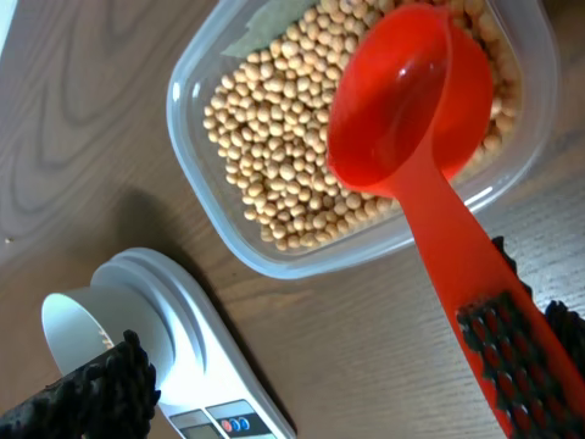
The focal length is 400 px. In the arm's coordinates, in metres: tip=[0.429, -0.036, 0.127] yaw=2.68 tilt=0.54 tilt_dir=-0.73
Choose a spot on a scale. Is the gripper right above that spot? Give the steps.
Scale: at (143, 296)
Going straight down, the gripper lands at: (465, 217)
Offset right in the image ≈ -0.234 m
Offset up in the image ≈ -0.092 m
Image right, in the arm's axes = (cos(yaw), sin(yaw)) = (cos(2.68), sin(2.68)) = (-0.895, 0.445)
Image up, in the arm's axes = (-sin(yaw), cos(yaw)) = (-0.445, -0.895)
Move = offset right × image right + offset up × image up = -0.234 × (-0.895, 0.445) + (-0.092) × (-0.445, -0.895) = (0.250, -0.022) m
Target = tip + move = (0.429, -0.036) + (0.250, -0.022) = (0.679, -0.058) m
Distance to move = √(0.250² + (-0.022)²) = 0.251 m
Lined up (within 0.02 m)? 0.251 ≥ 0.02, so no
